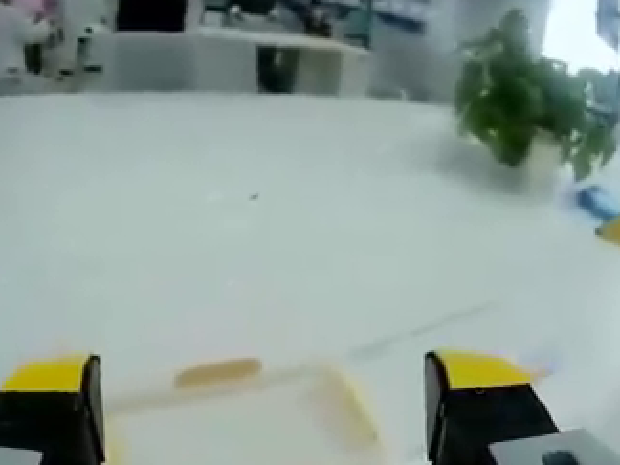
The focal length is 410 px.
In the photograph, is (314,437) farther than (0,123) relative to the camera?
No

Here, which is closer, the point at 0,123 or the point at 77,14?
the point at 0,123

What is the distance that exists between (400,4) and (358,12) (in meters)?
0.517

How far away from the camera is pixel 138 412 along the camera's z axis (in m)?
0.248

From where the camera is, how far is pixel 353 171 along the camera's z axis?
0.698m

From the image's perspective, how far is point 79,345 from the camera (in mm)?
282

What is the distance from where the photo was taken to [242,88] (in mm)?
1053

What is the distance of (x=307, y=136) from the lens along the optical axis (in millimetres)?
829

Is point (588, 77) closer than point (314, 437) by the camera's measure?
No

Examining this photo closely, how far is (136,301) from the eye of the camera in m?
0.342

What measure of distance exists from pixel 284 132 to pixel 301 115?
0.531 ft

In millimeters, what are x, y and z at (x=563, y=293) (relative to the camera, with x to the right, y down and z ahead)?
(331, 91, 452)

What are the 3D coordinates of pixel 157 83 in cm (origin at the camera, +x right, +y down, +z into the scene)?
(-38.7, -37.7, 93.6)

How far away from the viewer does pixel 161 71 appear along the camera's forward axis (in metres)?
0.926

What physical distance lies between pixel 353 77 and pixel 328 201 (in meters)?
2.404

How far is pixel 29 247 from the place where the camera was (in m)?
0.363

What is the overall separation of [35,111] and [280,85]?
2.539m

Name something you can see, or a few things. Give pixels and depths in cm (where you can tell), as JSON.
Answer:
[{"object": "clear plastic container", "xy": [234, 444]}, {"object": "potted plant", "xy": [527, 100], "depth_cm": 64.3}, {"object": "white table", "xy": [215, 224], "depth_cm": 47.8}, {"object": "blue packet", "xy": [590, 199], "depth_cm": 72.3}]
